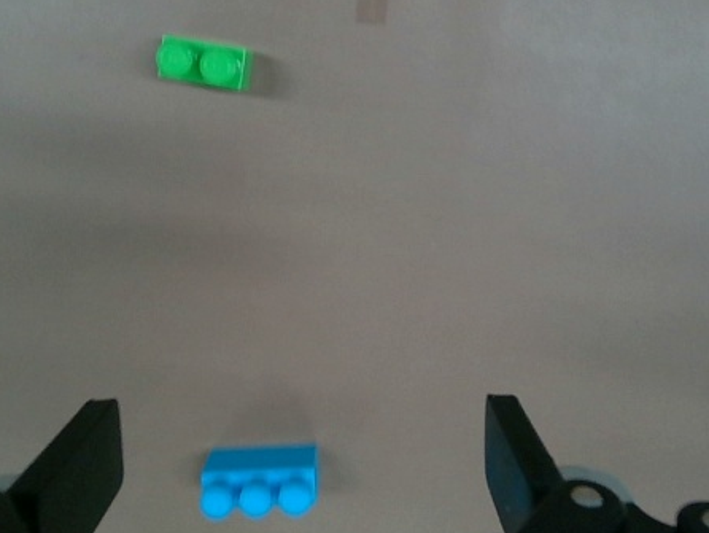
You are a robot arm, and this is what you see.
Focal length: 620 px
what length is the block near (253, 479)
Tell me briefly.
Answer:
That's around 9.5 cm.
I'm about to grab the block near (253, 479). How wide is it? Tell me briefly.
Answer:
About 5.7 cm, judging by the image.
